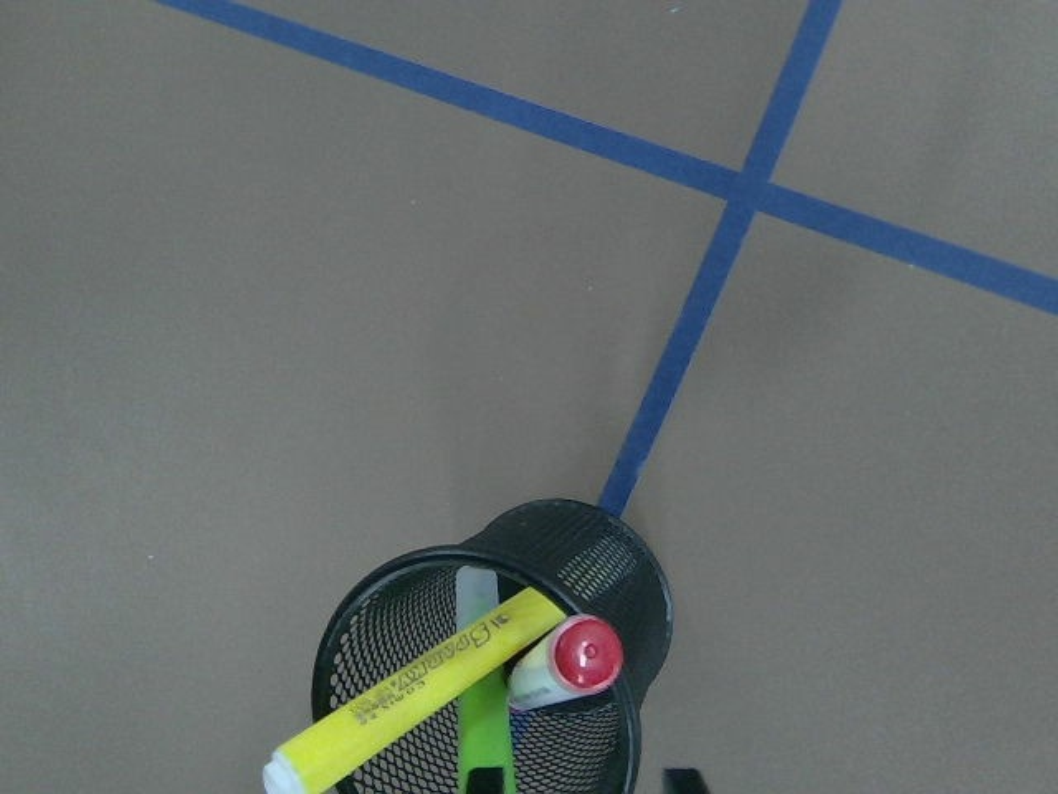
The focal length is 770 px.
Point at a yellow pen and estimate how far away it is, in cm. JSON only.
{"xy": [306, 765], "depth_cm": 19.5}
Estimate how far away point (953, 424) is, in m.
0.248
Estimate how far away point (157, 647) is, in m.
0.353
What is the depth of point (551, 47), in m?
0.283
